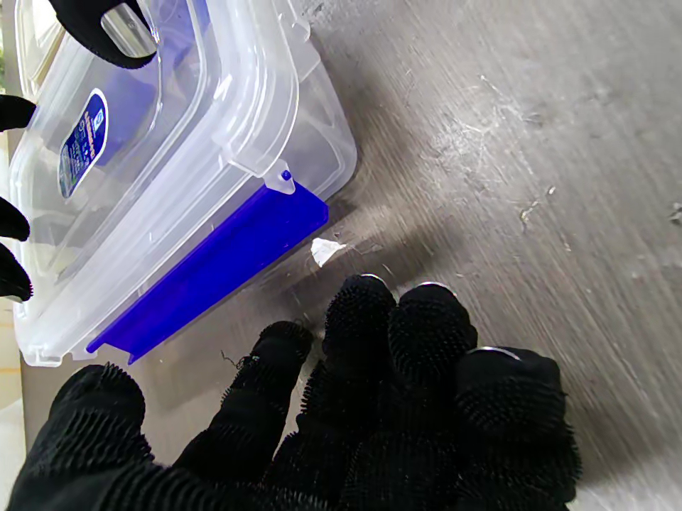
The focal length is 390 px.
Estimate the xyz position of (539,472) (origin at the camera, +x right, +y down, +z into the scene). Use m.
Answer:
(0.042, 0.047, 0.088)

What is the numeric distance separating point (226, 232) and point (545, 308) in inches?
3.96

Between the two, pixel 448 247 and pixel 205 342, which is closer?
pixel 448 247

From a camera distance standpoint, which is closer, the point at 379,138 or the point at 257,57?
the point at 257,57

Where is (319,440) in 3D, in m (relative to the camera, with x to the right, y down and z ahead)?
(-0.007, 0.057, 0.117)

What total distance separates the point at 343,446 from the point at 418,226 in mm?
77

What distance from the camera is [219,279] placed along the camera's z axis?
0.502 feet

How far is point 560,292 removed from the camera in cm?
11.8

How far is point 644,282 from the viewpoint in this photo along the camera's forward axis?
0.110 metres

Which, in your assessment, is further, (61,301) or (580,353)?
(61,301)

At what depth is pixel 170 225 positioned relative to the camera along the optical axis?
12.0cm

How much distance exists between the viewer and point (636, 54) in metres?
0.116

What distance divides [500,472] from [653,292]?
61 millimetres

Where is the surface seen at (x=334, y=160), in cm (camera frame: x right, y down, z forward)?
(-0.3, -3.5, 14.6)

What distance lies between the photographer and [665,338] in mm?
106

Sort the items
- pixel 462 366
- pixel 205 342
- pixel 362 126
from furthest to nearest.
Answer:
pixel 205 342
pixel 362 126
pixel 462 366

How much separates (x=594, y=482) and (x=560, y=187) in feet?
0.265

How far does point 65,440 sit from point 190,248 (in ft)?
0.229

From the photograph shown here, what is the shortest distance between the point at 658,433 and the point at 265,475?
104 mm

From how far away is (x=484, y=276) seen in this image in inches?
5.09

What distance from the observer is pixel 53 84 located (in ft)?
0.647

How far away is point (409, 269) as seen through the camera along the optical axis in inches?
5.61

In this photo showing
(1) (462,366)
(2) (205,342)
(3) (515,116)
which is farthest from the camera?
(2) (205,342)
